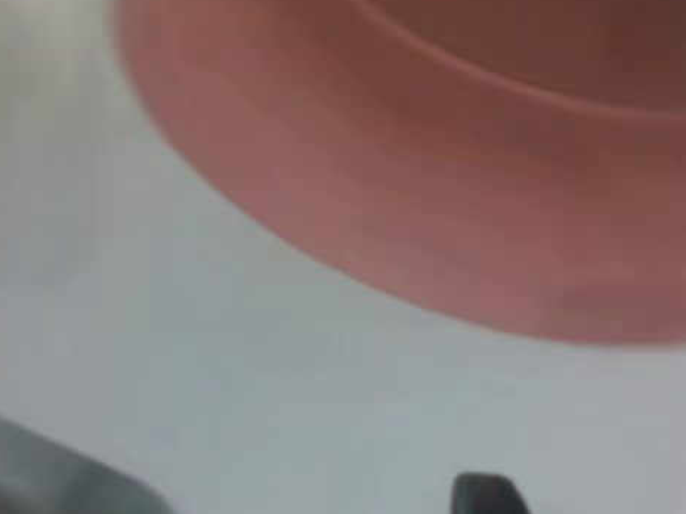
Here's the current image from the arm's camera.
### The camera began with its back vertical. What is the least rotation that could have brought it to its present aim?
74°

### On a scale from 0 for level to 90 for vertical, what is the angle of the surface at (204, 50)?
4°

